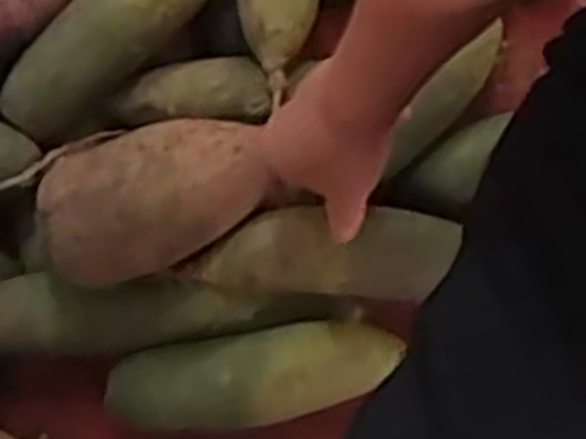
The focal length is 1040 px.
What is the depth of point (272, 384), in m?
0.644
